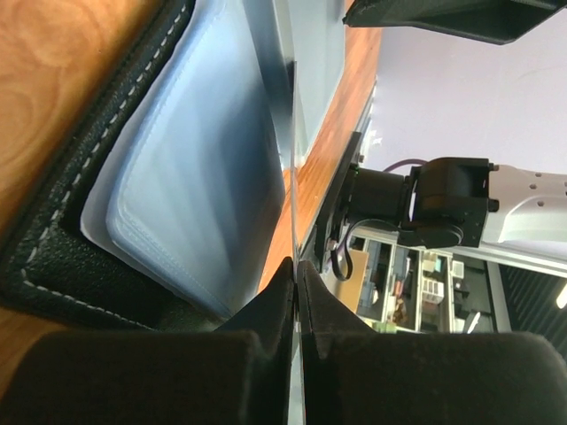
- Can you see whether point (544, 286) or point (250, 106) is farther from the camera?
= point (544, 286)
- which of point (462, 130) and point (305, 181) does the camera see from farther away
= point (462, 130)
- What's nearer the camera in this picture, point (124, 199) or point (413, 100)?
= point (124, 199)
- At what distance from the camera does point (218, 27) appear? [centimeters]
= 7.9
